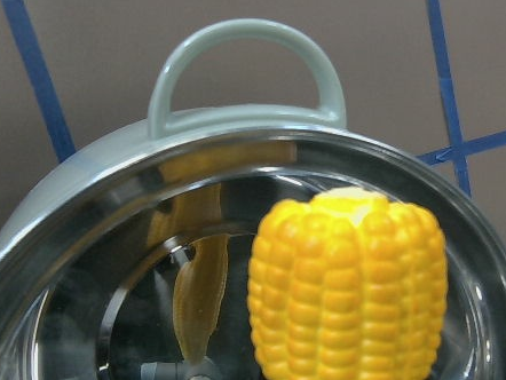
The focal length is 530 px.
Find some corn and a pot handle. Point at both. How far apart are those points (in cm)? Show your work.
Corn: pixel (348, 264), depth ≈ 11.8 cm
Pot handle: pixel (163, 124), depth ≈ 19.4 cm
Gap in the image plane ≈ 7.4 cm
Depth gap = 19.4 - 11.8 = 7.6 cm
Straight-line distance = √(gap in the image plane² + depth gap²) = √(7.4² + 7.6²) = 10.6 cm
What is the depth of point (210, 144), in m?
0.176
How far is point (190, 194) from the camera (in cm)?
19.5
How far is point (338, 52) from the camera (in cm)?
32.4
